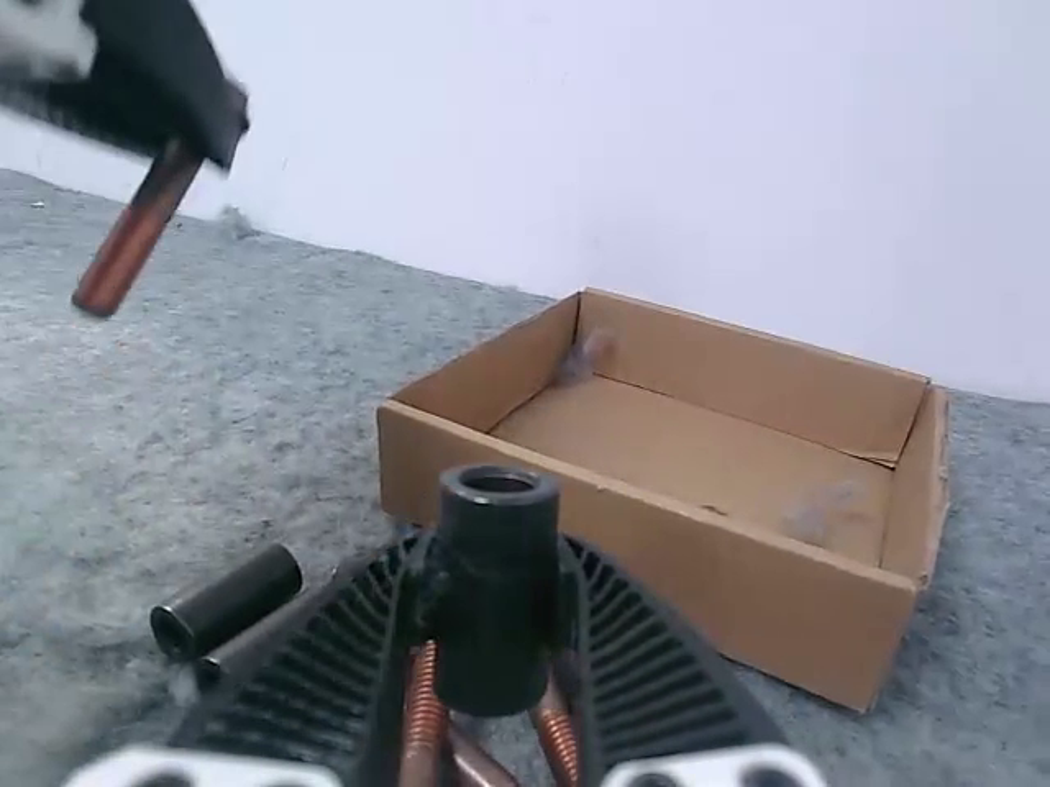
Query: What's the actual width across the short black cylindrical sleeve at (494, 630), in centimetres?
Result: About 1.9 centimetres across.
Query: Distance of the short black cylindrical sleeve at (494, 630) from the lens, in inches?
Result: Close to 4.4 inches.
